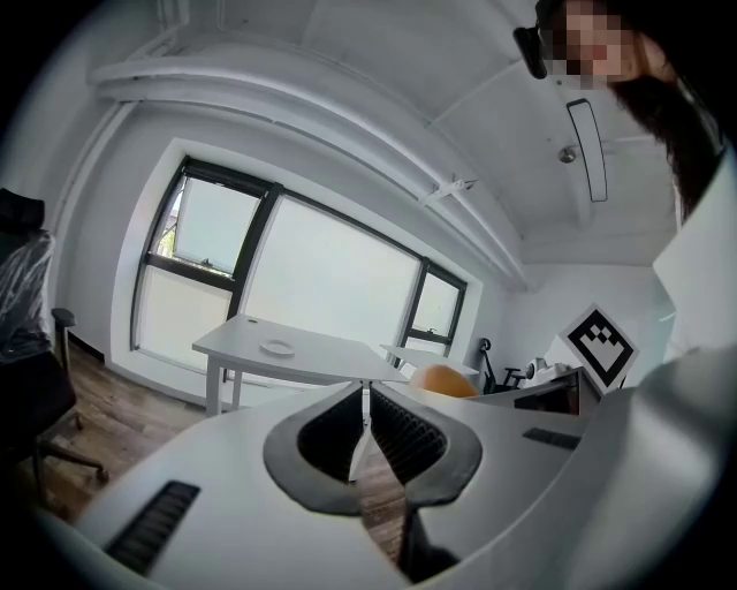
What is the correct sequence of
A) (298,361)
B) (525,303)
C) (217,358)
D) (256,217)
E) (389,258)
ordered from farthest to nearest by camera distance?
(525,303) > (389,258) > (256,217) > (298,361) > (217,358)

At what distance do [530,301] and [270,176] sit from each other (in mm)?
3561

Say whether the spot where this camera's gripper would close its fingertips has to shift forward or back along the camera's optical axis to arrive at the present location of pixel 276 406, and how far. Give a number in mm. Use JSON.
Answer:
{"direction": "back", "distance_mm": 35}

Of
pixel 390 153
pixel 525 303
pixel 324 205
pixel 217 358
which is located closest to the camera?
pixel 217 358

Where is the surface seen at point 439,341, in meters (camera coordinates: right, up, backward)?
(0.929, -0.612, -2.166)

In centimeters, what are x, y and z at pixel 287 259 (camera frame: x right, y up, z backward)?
(-67.1, 29.3, -133.7)

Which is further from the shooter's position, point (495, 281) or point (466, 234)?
point (495, 281)

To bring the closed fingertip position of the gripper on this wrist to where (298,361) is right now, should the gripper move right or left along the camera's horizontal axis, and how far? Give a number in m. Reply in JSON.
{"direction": "left", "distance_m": 0.277}

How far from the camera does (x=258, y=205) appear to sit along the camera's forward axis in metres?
1.149

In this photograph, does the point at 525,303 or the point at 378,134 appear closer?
the point at 378,134

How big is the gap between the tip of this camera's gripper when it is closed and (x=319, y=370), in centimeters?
57.2

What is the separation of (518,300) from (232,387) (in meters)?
3.768

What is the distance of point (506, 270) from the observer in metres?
1.822

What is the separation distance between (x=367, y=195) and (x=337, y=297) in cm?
90.4

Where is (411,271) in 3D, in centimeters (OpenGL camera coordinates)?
(47.7, 27.0, -189.7)

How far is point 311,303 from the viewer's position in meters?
1.461

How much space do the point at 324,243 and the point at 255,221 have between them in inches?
23.23

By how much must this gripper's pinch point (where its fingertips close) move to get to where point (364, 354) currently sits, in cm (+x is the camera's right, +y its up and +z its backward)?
(-3.4, -29.3, -87.9)

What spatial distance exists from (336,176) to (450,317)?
2.123 metres

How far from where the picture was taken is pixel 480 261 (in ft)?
6.317

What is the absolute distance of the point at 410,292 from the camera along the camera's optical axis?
74.89 inches

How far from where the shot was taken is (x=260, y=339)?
2.260ft

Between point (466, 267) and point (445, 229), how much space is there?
55.9 cm

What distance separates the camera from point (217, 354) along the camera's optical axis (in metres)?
0.438

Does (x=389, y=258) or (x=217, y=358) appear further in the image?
(x=389, y=258)

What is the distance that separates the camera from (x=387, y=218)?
1.334m

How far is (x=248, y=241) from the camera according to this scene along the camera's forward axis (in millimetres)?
1127
